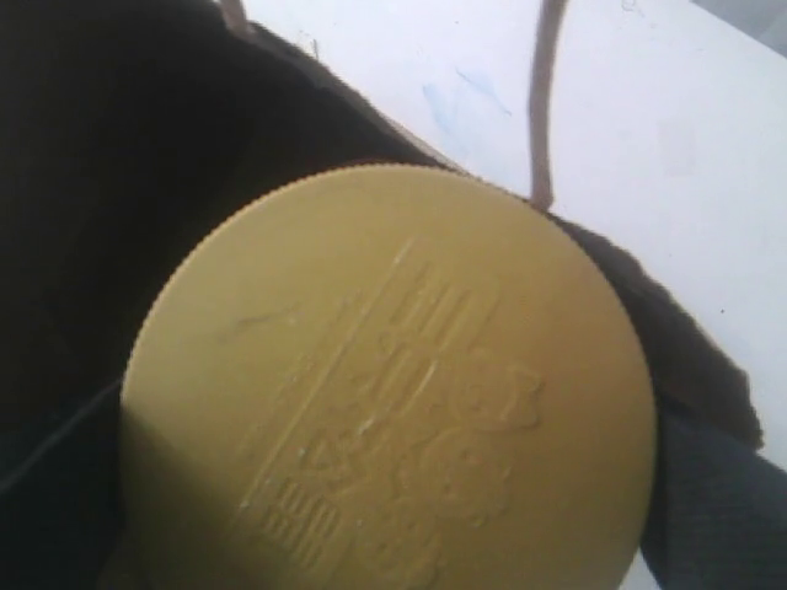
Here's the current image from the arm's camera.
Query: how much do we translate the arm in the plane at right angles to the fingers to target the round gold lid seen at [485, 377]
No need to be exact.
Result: Just 10 millimetres to the right and 33 millimetres up.
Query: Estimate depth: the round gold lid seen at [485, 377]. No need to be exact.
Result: The depth is 78 millimetres.
